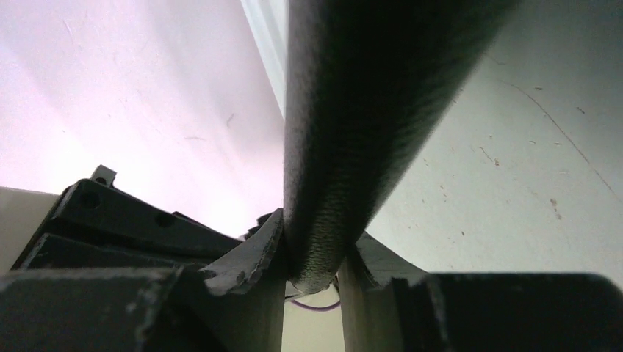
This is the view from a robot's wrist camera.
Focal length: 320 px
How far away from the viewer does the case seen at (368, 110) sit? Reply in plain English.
The case seen at (368, 110) has a depth from the camera of 4.3 centimeters.
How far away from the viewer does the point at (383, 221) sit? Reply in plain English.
The point at (383, 221) has a depth from the camera of 30.3 centimeters.
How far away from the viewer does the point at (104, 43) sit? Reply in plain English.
The point at (104, 43) has a depth from the camera of 63.0 centimeters.
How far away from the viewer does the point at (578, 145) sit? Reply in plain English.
The point at (578, 145) has a depth from the camera of 9.0 centimeters.
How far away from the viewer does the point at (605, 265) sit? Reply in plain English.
The point at (605, 265) has a depth from the camera of 9.8 centimeters.
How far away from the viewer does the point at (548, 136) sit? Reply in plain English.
The point at (548, 136) has a depth from the camera of 9.8 centimeters.
